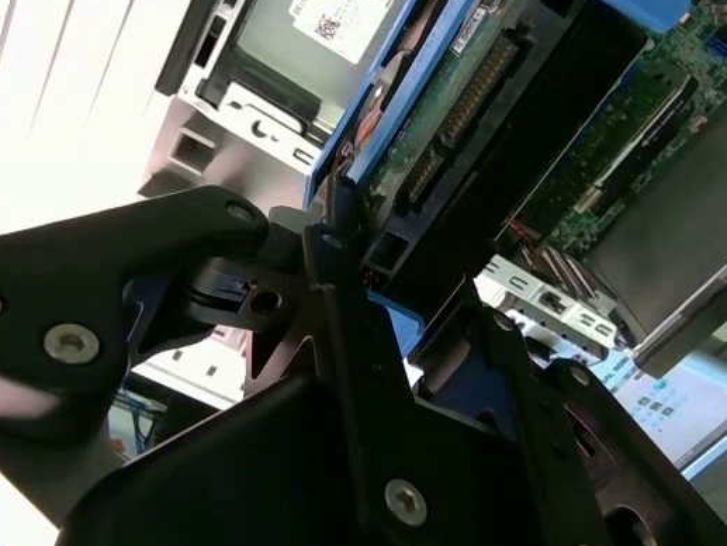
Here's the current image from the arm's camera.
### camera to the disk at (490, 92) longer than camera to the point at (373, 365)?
yes

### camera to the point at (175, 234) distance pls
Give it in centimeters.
9.7

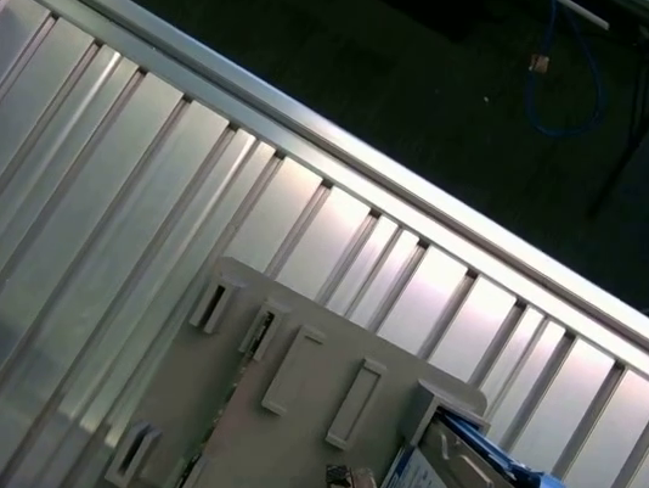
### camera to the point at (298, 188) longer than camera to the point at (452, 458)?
yes

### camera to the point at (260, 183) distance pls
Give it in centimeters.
34.0

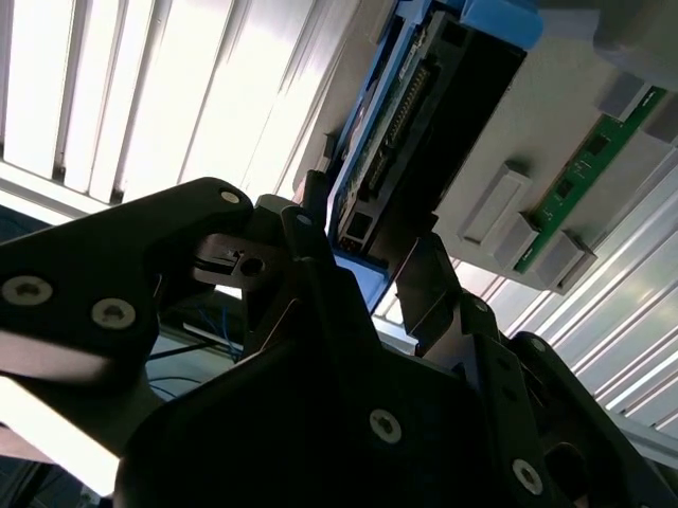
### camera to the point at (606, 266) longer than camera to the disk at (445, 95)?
yes

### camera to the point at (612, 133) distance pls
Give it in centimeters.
23.4

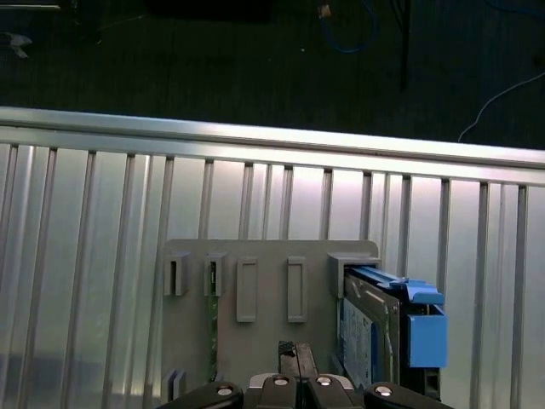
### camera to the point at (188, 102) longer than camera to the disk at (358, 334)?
yes

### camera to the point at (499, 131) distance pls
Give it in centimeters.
115.0

